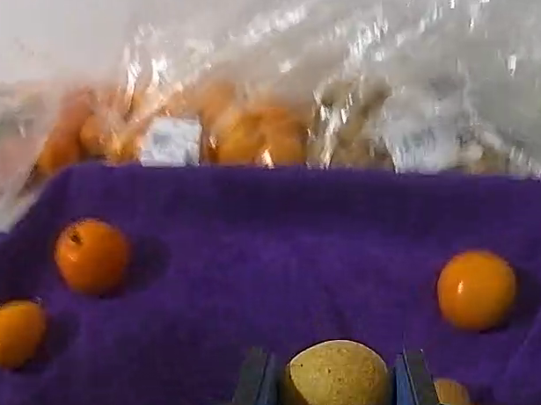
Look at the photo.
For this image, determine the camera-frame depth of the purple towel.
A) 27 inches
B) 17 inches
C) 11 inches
C
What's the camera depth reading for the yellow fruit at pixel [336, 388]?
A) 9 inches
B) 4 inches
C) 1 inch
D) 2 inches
B
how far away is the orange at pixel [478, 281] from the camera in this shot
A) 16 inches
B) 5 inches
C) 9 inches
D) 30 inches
C
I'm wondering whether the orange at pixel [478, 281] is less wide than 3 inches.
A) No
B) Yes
B
